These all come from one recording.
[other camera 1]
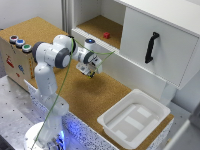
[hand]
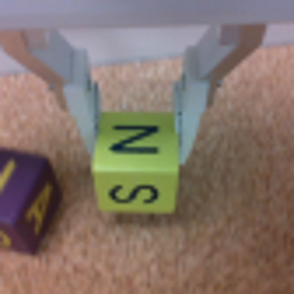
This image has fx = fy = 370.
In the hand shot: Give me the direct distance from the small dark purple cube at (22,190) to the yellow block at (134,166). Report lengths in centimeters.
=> About 4.7 cm
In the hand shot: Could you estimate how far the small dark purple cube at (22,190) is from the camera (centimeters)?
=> About 15.3 cm
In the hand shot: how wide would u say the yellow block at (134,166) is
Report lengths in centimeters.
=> About 3.5 cm
